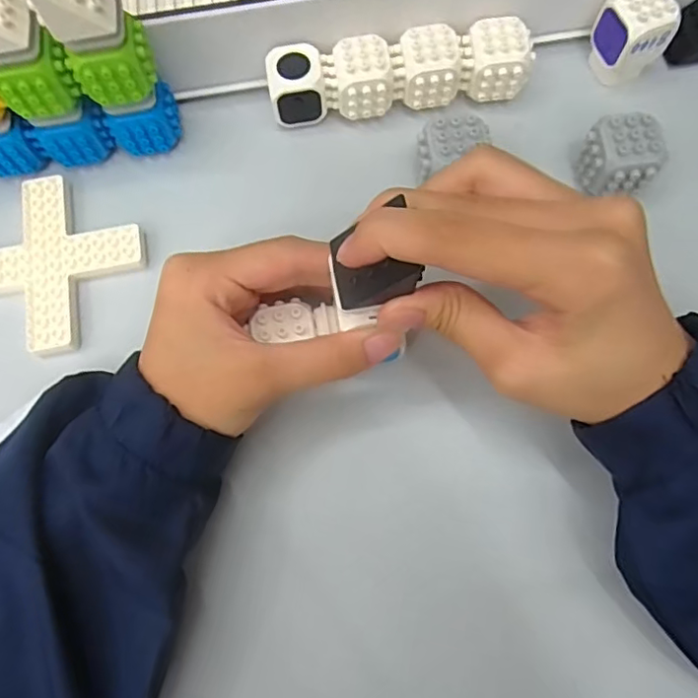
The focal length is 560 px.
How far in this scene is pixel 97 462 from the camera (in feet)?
0.718

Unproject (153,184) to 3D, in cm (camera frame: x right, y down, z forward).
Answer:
(-11.4, -9.6, 32.6)

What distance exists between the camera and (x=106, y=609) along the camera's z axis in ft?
0.697

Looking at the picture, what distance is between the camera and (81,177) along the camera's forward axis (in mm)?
326

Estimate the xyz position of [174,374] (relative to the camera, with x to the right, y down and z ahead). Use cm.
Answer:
(-7.1, 1.0, 22.4)

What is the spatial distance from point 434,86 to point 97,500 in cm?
26.7

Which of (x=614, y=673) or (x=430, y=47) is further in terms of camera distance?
(x=430, y=47)

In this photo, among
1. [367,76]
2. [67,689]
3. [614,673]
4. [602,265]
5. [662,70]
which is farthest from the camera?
[662,70]

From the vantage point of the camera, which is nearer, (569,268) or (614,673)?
(569,268)

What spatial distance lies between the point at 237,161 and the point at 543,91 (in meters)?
0.186

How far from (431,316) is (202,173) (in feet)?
0.623

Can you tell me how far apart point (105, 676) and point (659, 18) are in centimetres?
40.0

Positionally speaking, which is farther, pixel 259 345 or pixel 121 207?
pixel 121 207

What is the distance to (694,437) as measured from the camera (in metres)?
0.193

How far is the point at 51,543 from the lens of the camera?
213 mm

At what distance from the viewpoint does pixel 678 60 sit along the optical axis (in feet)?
1.092

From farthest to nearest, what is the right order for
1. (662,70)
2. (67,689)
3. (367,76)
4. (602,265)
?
(662,70)
(367,76)
(67,689)
(602,265)

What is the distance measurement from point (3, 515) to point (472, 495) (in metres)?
0.202

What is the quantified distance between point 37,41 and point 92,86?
2.7 cm

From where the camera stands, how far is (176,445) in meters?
0.218

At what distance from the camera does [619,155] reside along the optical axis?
11.16 inches

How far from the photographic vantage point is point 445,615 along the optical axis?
25.3cm

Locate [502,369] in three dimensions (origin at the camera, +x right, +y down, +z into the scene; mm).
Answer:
(53, 7, 193)
